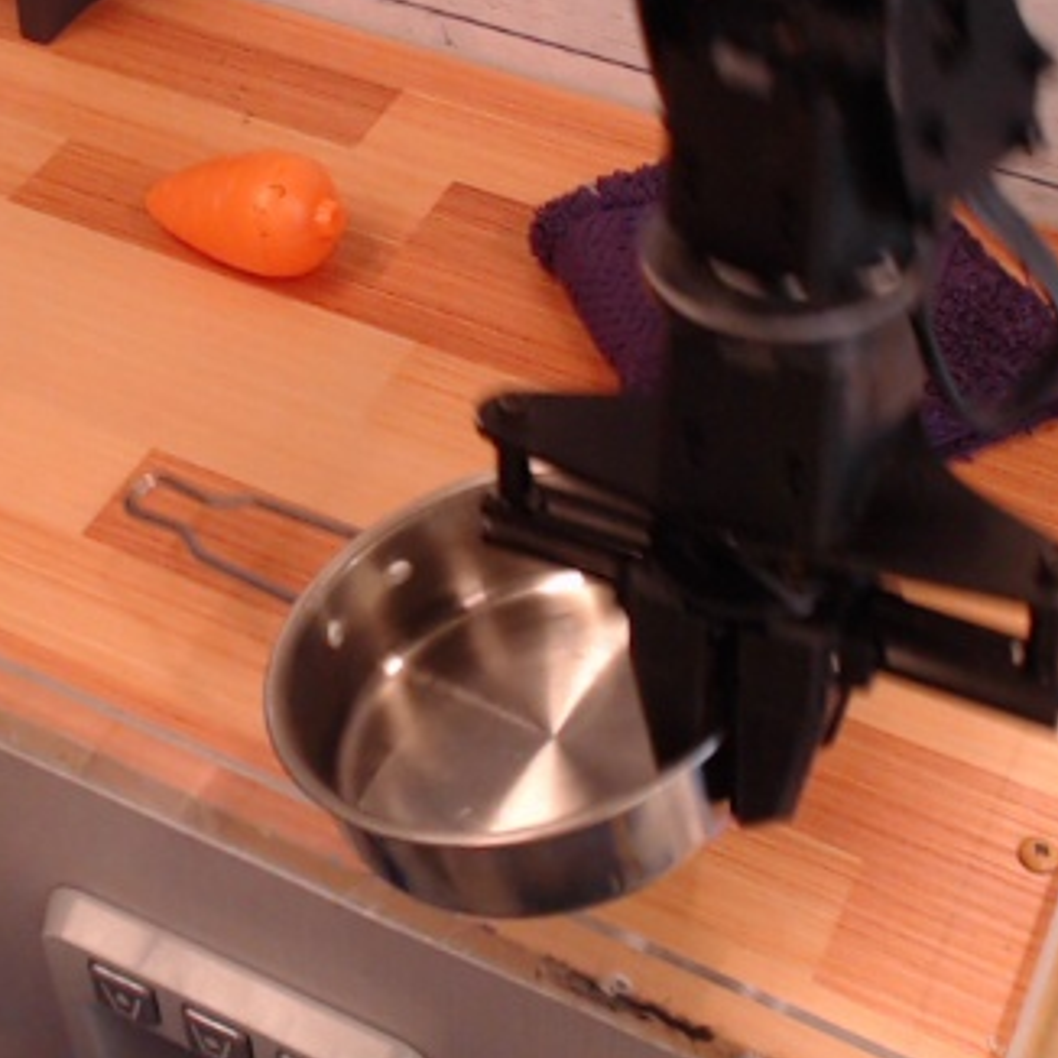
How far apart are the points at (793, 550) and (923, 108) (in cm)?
7.9
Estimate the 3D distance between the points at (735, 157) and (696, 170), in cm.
0.8
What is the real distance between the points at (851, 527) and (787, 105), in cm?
7.6
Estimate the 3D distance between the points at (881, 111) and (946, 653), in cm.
9.3
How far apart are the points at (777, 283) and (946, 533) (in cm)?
5.4
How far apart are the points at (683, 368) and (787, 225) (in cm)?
3.4
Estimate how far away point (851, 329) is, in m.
0.275
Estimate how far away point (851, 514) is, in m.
0.307
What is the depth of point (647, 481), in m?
0.316
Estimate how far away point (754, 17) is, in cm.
27.1
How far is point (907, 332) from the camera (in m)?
0.312
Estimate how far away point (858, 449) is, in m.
0.305
